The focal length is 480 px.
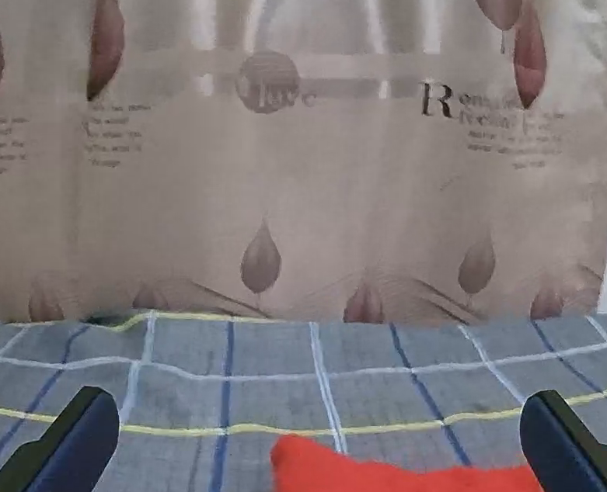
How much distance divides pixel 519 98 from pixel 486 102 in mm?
57

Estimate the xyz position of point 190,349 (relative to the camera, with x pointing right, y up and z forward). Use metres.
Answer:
(-0.135, -0.124, 0.554)

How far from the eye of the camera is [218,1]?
52.1 centimetres

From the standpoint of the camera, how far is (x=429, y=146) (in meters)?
0.561

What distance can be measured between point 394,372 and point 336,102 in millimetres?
329

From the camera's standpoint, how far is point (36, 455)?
0.075 meters

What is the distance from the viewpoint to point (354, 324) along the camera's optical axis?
0.626m

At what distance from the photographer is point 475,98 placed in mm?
535

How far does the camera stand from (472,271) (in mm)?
613

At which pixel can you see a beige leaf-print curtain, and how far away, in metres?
(238, 74), 0.552 metres

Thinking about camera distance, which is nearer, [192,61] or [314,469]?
[314,469]

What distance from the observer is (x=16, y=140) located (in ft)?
1.727

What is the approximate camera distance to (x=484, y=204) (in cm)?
58.3

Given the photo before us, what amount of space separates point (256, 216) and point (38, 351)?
332 mm

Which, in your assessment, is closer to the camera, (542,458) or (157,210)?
(542,458)

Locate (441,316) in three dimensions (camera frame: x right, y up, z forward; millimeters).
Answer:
(190, -97, 637)

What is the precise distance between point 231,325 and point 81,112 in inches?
12.92

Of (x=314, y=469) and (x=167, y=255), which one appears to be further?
(x=167, y=255)
